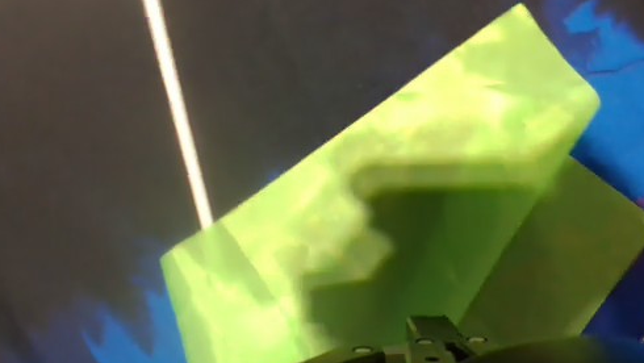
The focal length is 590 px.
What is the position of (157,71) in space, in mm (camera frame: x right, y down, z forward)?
(-96, -64, 350)

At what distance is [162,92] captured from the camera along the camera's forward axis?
352 millimetres

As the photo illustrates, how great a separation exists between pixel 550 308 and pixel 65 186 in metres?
0.308

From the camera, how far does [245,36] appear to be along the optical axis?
1.148 feet

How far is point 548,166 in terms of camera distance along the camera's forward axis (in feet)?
1.200

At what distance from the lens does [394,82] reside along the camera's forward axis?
14.04 inches

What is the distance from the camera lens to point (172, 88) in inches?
13.85

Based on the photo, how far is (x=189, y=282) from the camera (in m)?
0.365

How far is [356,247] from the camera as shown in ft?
1.200

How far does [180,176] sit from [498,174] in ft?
0.635

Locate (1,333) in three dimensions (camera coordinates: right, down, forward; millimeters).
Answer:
(-195, 93, 366)

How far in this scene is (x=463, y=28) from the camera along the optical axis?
35.5cm

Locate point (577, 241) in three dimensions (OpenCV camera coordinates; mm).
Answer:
(161, 38, 372)

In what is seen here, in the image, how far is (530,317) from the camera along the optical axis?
1.234 ft

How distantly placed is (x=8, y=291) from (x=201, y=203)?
5.05 inches

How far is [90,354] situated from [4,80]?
17.1cm

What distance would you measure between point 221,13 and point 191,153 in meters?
0.083
